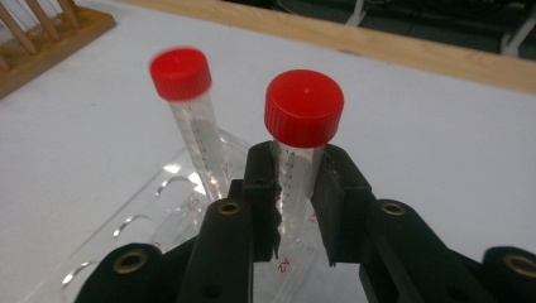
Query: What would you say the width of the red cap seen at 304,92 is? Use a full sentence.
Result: A grasp on the red cap seen at 304,92 requires a jaw opening of about 1.6 centimetres.
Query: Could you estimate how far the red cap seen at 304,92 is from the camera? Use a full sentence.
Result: From the viewpoint of this photo, the red cap seen at 304,92 is 5.9 centimetres away.
